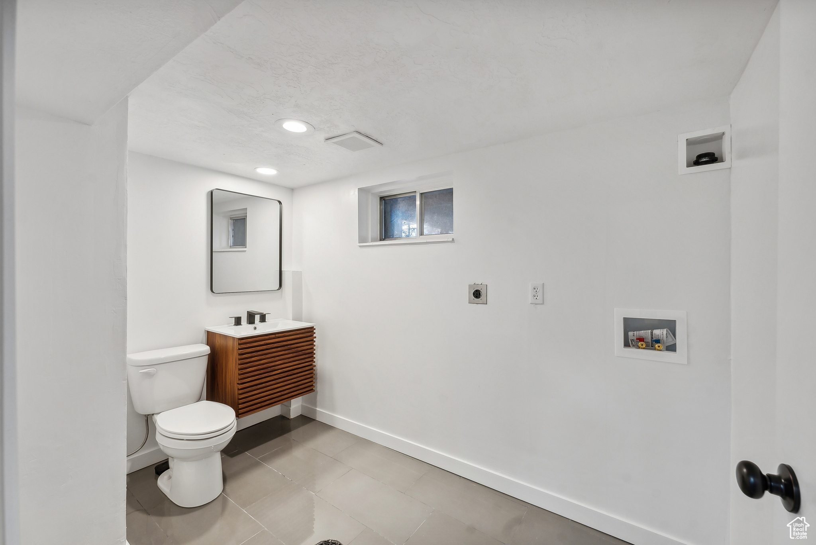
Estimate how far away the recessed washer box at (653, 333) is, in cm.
171.5
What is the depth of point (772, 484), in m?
0.645
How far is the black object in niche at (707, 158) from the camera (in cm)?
157.9
